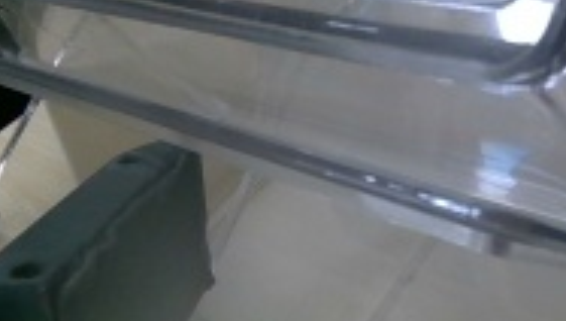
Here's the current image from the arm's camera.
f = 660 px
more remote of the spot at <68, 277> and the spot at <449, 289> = The spot at <449, 289>.
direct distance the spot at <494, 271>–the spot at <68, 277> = 24.3 centimeters.
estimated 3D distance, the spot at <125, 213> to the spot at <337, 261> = 24.8 centimeters.
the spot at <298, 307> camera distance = 31.0 centimeters.
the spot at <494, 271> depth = 28.2 centimeters.
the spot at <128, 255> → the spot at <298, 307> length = 23.8 centimeters.
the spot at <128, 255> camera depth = 8.1 centimeters.
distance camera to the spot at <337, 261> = 32.1 centimeters.
